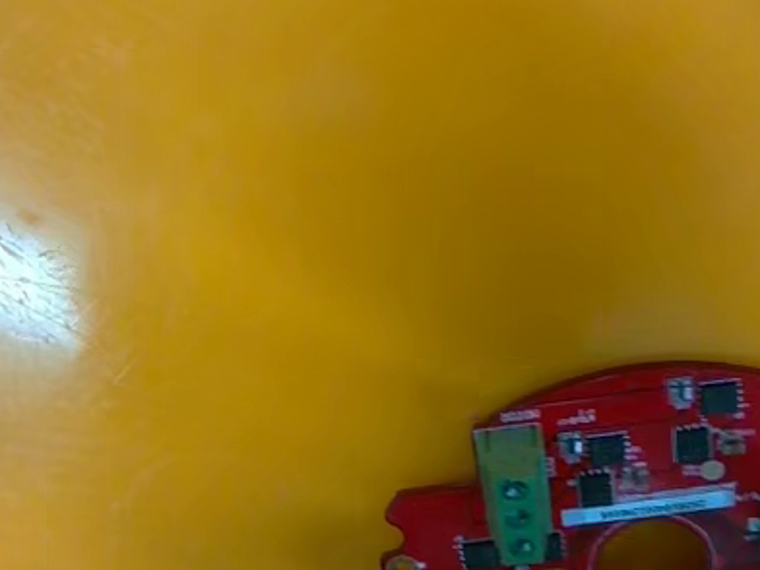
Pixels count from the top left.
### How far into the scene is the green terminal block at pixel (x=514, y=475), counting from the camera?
That's 12.0 cm.

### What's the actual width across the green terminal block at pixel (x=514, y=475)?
Roughly 1.0 cm.

